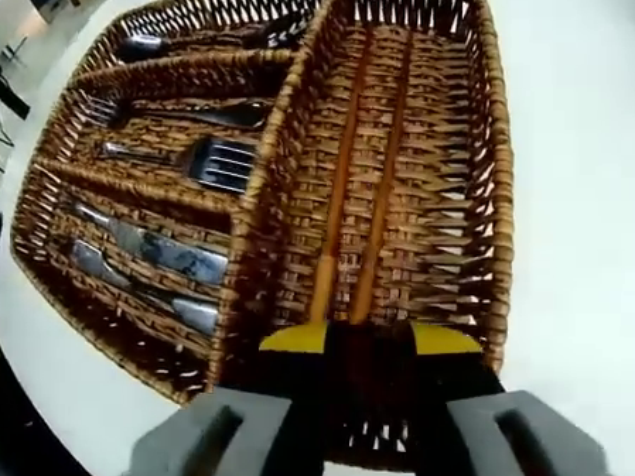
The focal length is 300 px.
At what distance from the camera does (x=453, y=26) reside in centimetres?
15.0

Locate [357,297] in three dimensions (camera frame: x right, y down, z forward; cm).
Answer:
(1.8, 2.9, 14.1)

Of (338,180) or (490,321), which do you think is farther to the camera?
(338,180)

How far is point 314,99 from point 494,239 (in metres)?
0.12

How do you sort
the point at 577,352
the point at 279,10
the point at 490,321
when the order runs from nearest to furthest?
the point at 490,321 → the point at 577,352 → the point at 279,10

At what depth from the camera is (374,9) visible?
158 mm

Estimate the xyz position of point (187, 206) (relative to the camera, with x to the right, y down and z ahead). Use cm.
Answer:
(-6.1, -1.2, 13.0)

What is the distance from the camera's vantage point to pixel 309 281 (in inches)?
5.82

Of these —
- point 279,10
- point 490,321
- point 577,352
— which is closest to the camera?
point 490,321

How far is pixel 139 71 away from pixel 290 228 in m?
0.16

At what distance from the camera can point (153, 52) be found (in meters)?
0.21

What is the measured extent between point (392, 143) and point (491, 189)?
0.222ft

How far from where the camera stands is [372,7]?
158 millimetres

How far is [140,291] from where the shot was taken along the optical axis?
0.547ft

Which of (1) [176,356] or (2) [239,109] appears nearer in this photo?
(1) [176,356]

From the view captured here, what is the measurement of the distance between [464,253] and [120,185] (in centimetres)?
18.1

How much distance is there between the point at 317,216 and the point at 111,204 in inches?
6.30

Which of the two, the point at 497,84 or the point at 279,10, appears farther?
the point at 279,10

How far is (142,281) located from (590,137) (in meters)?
0.32

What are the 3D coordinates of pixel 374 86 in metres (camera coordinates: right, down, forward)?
(0.033, -0.092, 0.162)

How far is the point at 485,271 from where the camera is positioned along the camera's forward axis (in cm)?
9.9

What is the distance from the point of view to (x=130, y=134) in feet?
0.64

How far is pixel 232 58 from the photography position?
0.452 ft
